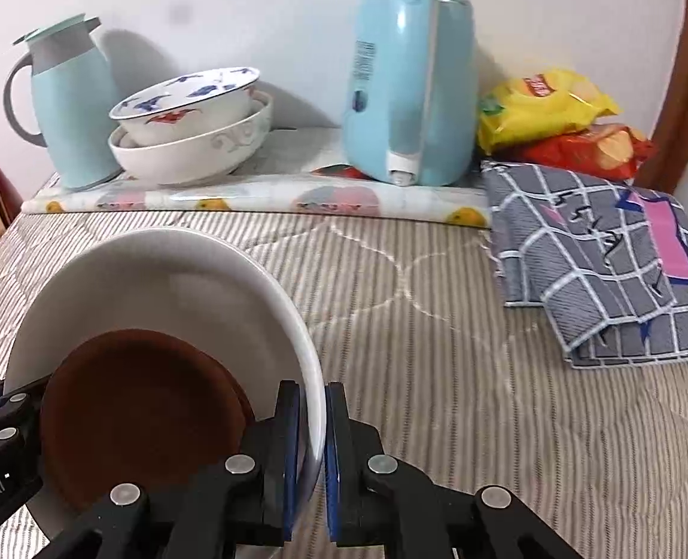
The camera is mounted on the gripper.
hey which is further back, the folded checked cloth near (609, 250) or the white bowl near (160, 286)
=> The folded checked cloth.
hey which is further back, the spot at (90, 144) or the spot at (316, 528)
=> The spot at (90, 144).
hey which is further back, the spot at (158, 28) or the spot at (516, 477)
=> The spot at (158, 28).
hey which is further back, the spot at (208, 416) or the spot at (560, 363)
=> The spot at (560, 363).
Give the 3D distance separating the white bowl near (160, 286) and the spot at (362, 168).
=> Roughly 28.9 centimeters.
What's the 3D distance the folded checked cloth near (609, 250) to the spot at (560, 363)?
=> Roughly 11.8 centimeters.
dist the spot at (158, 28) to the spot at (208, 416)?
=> Roughly 51.4 centimeters.
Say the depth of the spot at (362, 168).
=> Roughly 37.9 centimeters.
